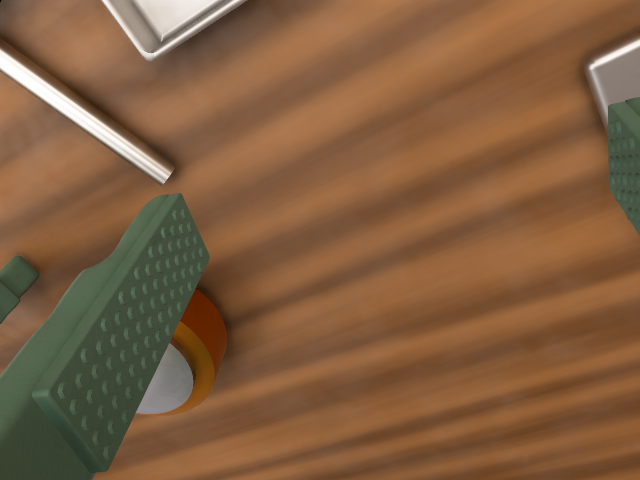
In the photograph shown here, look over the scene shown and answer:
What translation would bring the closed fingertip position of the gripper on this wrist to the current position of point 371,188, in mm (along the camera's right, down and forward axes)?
(17, -21, 221)

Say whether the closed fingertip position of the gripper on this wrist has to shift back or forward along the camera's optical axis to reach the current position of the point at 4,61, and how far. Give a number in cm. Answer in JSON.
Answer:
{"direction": "forward", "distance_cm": 18.6}

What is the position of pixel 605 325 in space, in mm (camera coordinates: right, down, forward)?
(202, 60, 404)

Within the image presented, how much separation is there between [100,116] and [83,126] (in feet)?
0.039

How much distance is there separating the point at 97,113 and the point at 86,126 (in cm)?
1.0

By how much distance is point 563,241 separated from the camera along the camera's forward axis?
14.59 inches

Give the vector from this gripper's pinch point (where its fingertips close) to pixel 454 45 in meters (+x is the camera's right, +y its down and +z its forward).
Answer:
(0.057, -0.094, 0.167)

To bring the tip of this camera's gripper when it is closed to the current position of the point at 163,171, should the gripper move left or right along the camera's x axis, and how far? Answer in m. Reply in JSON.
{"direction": "left", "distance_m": 0.115}

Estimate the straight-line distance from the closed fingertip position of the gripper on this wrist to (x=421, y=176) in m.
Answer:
0.219

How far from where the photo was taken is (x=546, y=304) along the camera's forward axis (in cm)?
39.9

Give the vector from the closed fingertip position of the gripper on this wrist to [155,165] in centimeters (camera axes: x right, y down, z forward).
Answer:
(-12.0, -3.4, 21.4)

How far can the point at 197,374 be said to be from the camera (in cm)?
40.8

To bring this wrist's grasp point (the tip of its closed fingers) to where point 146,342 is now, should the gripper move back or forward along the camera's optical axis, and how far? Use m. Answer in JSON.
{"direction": "back", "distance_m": 0.021}

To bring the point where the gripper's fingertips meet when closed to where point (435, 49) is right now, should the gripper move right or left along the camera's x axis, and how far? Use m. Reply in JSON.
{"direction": "right", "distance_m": 0.047}

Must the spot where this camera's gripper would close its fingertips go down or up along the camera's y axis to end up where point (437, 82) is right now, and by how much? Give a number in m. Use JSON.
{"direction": "up", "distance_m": 0.077}

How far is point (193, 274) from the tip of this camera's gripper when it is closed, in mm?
54

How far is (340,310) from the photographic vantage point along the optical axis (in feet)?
1.391

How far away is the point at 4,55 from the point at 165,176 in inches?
4.42

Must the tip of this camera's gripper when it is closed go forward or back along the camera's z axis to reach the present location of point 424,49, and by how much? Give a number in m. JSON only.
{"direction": "forward", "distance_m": 0.170}

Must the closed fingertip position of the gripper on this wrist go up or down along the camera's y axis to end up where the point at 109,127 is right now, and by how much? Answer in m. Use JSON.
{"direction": "up", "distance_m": 0.056}
